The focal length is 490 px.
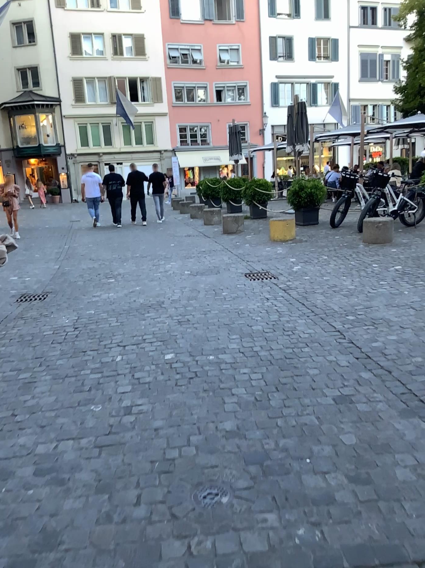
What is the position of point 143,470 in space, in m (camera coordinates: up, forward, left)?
(-0.82, 2.18, 0.31)

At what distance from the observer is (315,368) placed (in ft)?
10.6

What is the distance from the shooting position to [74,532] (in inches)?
71.6

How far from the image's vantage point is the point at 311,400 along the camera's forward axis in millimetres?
2756

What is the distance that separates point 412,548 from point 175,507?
856 millimetres

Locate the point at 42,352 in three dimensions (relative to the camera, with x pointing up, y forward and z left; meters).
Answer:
(-0.55, 3.93, 1.37)

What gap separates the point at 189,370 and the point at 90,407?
0.73 meters

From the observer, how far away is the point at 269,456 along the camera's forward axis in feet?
7.27

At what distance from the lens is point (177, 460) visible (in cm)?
223

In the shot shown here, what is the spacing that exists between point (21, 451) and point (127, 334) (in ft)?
6.10

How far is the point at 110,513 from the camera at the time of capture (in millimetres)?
1904

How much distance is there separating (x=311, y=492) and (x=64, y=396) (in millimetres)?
1710

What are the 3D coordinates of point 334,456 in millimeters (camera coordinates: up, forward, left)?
(-765, 2186, -541)

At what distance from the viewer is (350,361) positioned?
333 centimetres

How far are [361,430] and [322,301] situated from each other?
2.56 meters

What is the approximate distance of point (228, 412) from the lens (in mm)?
2670

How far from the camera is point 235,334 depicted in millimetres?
4061

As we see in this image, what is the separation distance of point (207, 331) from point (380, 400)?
1.75 metres
